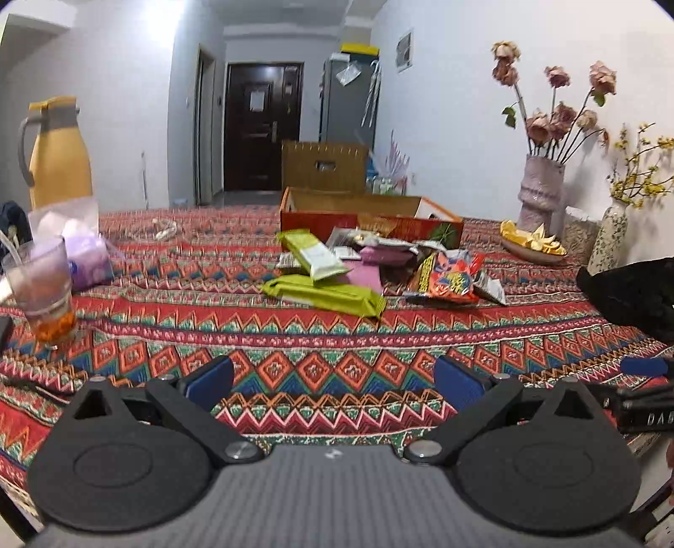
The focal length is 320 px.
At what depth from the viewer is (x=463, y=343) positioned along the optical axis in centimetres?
31.4

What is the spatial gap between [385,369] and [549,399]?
0.21 m

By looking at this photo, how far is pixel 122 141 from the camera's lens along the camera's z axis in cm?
216.9

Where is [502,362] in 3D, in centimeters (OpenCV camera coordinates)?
(17.2, 8.3, 28.4)

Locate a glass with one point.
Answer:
(40, 291)

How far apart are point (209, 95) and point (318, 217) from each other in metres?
4.04

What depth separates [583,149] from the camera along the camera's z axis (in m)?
0.63

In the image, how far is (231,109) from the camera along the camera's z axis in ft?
13.21

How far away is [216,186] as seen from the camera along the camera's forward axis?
425.7cm

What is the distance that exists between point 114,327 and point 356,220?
0.38 metres

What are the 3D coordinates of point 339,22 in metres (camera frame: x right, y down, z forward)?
(0.061, -3.534, 3.250)

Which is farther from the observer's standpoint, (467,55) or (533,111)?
(467,55)

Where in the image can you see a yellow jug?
[59,162]

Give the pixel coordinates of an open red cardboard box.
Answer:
(370, 219)

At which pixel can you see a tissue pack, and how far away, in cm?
(82,249), 33.3 cm

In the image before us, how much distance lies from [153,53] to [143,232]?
101.65 inches

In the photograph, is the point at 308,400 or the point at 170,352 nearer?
the point at 308,400

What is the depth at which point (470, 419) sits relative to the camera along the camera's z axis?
0.229ft

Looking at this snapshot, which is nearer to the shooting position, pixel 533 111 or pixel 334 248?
pixel 334 248

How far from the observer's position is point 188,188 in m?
3.05

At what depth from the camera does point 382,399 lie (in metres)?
0.24

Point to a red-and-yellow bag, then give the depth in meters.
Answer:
[451,280], 0.394 meters

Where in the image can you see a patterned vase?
(611, 236)
